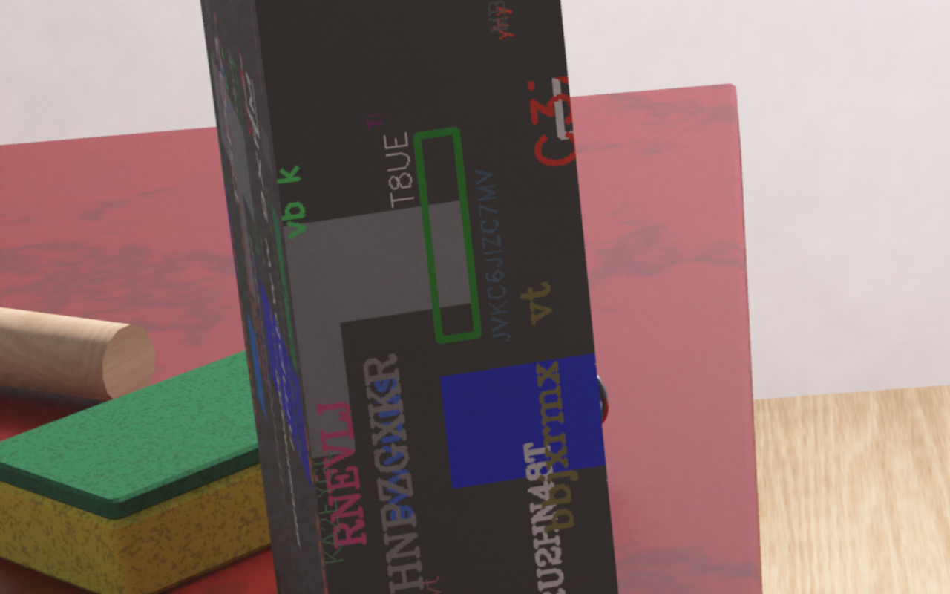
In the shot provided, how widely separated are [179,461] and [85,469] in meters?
0.026

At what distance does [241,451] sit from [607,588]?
0.236 metres

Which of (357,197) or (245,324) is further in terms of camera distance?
(245,324)

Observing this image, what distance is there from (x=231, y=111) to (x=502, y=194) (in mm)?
116

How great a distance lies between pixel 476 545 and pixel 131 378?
37.7 cm

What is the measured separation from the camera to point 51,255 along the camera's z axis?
4.029 ft

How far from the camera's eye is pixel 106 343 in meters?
1.051

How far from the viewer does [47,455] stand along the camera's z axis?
937 millimetres

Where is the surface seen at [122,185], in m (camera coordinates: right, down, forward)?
(-0.134, -0.042, 1.308)

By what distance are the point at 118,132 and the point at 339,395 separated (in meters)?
2.629

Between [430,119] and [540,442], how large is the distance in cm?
7.2

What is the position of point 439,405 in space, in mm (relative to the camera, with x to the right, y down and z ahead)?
(-7, 22, 691)

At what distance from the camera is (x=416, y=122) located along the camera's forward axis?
2.208ft

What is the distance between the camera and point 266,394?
2.628 feet

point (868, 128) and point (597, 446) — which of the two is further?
point (868, 128)

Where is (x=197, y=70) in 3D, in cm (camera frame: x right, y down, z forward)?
(-26.3, -21.4, 326.7)

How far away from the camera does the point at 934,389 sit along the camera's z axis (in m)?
3.312

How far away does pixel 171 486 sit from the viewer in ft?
2.986

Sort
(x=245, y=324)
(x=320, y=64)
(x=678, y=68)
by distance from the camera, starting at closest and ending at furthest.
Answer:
(x=320, y=64) < (x=245, y=324) < (x=678, y=68)

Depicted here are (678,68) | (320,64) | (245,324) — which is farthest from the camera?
(678,68)

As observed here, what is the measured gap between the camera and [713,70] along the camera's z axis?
323.7 centimetres

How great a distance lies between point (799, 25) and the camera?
3.218 meters
